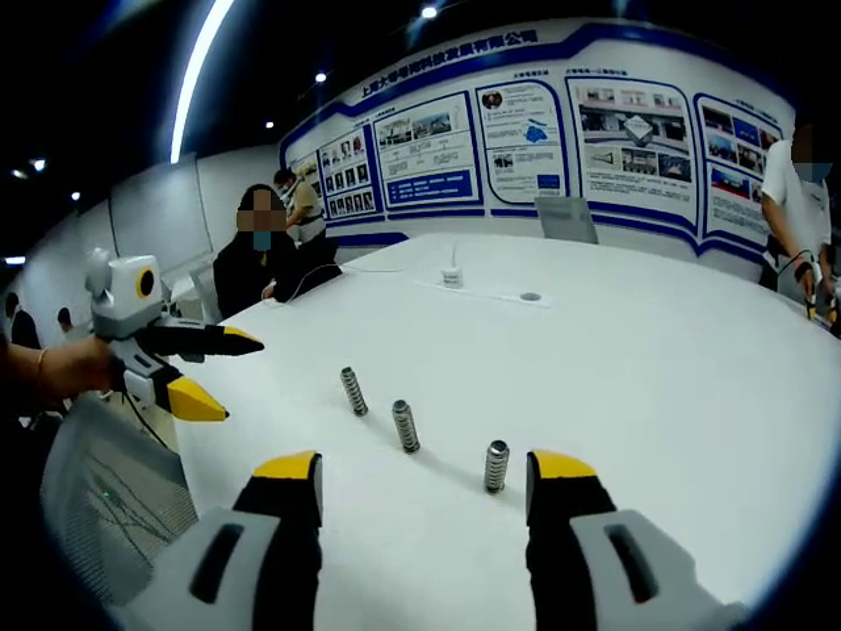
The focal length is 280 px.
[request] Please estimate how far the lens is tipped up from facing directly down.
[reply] ~65°.
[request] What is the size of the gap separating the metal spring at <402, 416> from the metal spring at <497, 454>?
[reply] ~72 millimeters.
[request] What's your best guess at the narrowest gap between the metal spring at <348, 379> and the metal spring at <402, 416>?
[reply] ~68 millimeters.
